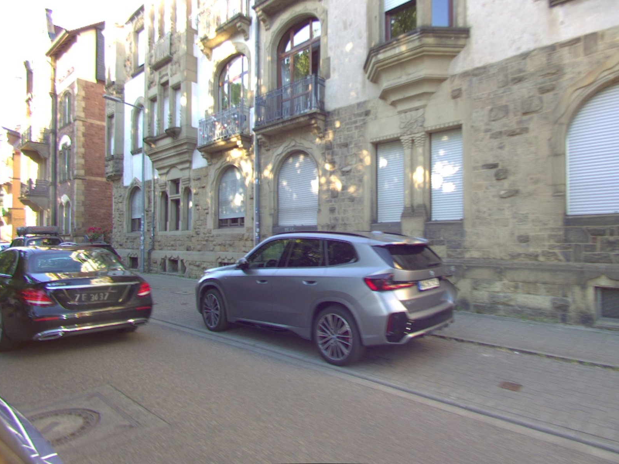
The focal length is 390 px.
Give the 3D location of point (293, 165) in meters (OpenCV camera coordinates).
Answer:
(-0.45, -1.87, 11.20)

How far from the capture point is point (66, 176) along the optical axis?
2564 cm

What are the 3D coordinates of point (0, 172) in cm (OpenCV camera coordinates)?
(-3522, -658, 4538)

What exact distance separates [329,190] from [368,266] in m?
5.65

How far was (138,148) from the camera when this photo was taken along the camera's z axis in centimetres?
1864

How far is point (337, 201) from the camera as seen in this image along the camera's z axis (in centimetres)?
971

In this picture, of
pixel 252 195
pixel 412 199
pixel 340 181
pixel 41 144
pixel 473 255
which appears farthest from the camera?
pixel 41 144

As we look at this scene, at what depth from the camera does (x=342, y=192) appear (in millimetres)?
9627

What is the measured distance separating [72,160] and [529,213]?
86.1 feet

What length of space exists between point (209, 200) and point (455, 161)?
8884 millimetres

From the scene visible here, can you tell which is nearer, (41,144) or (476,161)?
(476,161)

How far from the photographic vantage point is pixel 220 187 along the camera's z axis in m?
13.7

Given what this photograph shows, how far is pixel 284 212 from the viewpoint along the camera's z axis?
11417 millimetres

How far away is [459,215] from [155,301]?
12012mm

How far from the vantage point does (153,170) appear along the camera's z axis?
16918 mm

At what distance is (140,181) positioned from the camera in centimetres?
1783

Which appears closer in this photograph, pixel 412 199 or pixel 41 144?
pixel 412 199

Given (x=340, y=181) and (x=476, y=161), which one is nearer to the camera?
(x=476, y=161)

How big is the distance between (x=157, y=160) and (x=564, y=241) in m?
14.6

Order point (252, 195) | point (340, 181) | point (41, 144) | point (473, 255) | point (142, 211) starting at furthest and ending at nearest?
1. point (41, 144)
2. point (142, 211)
3. point (252, 195)
4. point (340, 181)
5. point (473, 255)

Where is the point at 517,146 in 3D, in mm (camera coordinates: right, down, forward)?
(3756, -1505, 6829)

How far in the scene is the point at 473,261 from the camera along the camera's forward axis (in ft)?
23.9

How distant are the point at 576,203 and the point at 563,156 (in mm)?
811
